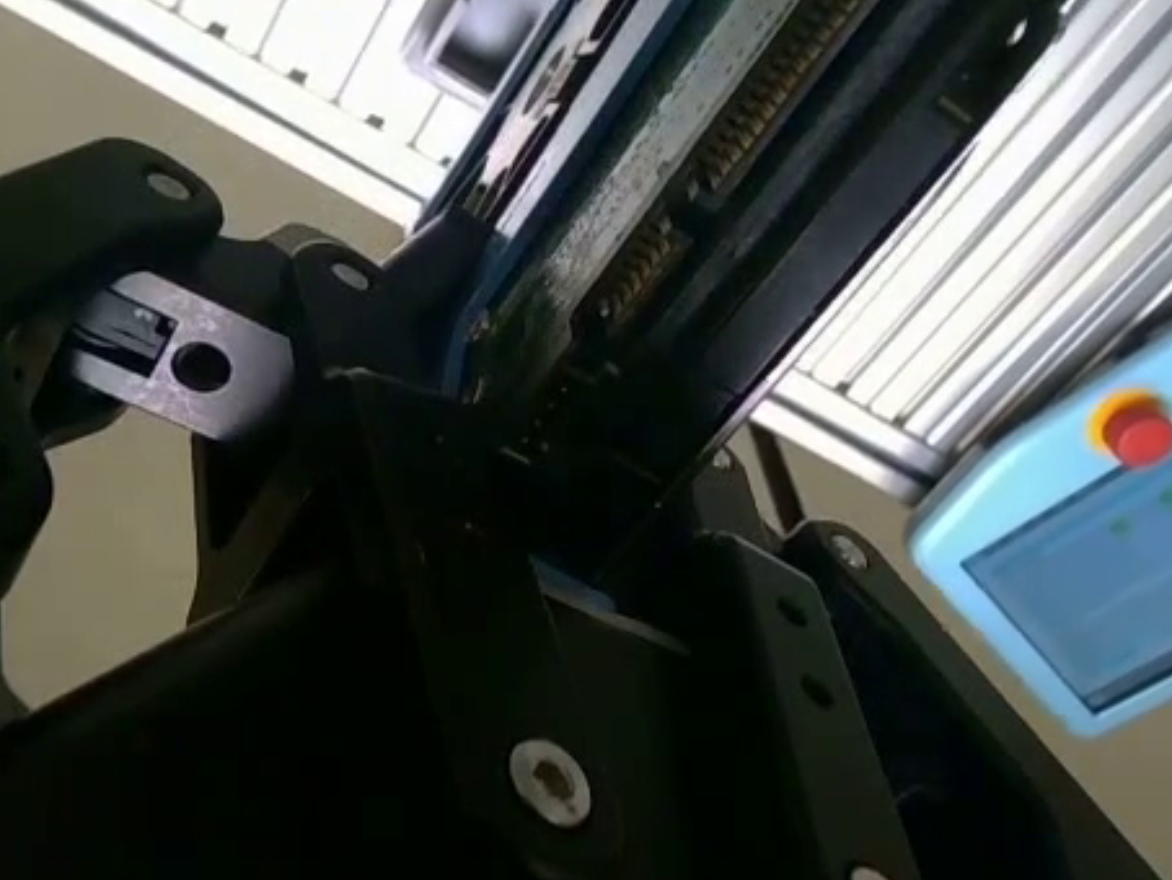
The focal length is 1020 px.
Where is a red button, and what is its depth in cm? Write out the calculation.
Pixel: (1139, 433)
Endpoints: (1123, 409), (1159, 463)
Apparent size = sqrt((1159 - 1123)**2 + (463 - 409)**2) = 65 px
Physical size ~ 3.1 cm
Distance from the camera = focal length * physical size / apparent size = 1020 * 3.1 / 65 = 48.6 cm
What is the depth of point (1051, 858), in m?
0.083
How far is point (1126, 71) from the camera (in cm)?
45.5
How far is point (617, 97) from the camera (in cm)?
12.0
